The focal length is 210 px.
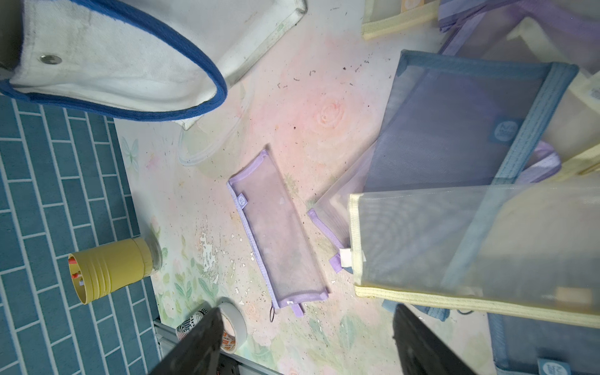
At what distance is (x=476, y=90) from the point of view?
0.611 feet

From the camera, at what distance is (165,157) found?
506mm

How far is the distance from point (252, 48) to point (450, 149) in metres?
0.294

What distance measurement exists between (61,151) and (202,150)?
464mm

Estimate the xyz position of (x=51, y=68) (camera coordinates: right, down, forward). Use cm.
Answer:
(-20.9, -9.7, 17.6)

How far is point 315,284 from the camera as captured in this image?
1.071ft

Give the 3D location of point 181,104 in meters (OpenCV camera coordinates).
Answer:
(-0.199, -0.137, 0.346)

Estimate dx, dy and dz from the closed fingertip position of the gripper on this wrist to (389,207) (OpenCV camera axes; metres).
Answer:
(0.090, -0.038, 0.126)

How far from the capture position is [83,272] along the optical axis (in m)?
0.459

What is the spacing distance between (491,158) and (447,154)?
32mm

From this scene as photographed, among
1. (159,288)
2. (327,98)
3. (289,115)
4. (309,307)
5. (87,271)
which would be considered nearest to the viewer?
(327,98)

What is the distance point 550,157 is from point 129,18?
1.164 feet

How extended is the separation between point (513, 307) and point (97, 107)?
1.617 ft

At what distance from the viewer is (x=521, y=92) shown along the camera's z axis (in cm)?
17.0

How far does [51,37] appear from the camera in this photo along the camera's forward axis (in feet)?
0.508

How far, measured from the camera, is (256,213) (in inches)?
14.61

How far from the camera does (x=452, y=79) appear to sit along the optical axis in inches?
7.77

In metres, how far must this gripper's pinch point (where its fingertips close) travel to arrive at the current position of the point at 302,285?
0.258

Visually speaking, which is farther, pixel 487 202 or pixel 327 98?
pixel 327 98

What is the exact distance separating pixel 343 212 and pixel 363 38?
193 millimetres

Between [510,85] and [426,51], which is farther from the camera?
[426,51]

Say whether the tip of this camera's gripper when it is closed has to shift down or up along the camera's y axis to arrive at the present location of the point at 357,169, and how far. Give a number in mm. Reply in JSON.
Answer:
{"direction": "up", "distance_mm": 78}

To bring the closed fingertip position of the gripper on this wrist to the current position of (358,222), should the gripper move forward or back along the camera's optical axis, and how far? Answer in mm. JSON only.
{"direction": "forward", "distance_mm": 141}

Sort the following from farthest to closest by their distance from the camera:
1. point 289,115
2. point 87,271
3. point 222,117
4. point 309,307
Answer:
point 87,271 > point 222,117 > point 309,307 > point 289,115

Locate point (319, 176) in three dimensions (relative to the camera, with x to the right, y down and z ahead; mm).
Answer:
(24, -23, 298)

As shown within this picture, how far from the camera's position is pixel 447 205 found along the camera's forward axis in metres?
0.203
